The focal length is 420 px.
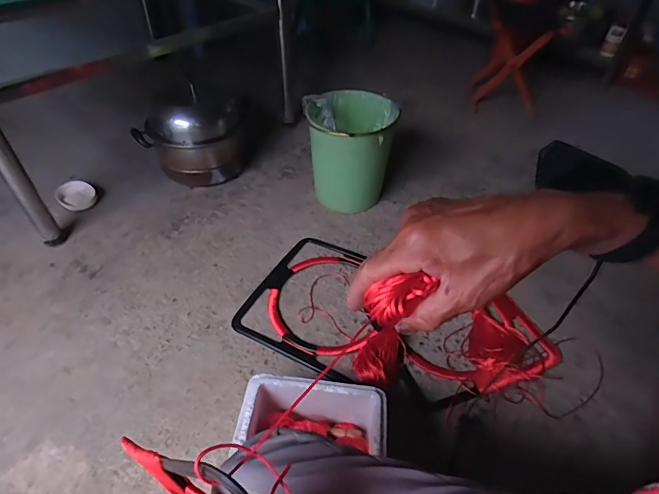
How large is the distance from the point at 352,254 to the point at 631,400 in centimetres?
65.1

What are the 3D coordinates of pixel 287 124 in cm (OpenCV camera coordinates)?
(-15.3, -45.0, 156.2)

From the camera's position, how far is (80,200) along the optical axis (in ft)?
4.06

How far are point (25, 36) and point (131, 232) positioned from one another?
1.04 metres

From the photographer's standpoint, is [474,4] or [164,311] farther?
[474,4]

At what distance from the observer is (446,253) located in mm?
262

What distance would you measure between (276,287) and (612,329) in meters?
0.74

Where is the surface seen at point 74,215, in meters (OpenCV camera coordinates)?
(-0.712, -0.088, 1.183)

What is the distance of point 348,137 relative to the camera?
40.31 inches

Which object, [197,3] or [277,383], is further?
[197,3]

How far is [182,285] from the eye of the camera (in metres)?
1.01

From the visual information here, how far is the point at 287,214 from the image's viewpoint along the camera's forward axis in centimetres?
122.0

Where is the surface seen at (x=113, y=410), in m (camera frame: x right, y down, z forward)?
(-0.403, 0.304, 0.791)

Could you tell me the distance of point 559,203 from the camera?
0.854 ft

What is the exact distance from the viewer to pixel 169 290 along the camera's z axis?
100.2 cm

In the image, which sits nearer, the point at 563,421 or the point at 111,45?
the point at 563,421

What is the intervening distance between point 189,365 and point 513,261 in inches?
30.00

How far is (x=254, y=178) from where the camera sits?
1.33 metres

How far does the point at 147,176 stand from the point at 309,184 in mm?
500

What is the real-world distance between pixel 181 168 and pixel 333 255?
528 millimetres

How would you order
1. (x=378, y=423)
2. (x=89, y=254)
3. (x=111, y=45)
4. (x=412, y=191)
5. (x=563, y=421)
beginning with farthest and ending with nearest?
(x=111, y=45)
(x=412, y=191)
(x=89, y=254)
(x=563, y=421)
(x=378, y=423)

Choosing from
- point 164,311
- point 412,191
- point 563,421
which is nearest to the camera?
point 563,421

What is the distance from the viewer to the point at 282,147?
56.59 inches
